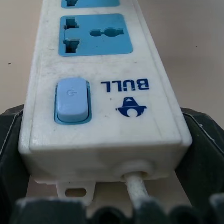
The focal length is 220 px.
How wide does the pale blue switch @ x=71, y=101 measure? ~11 millimetres
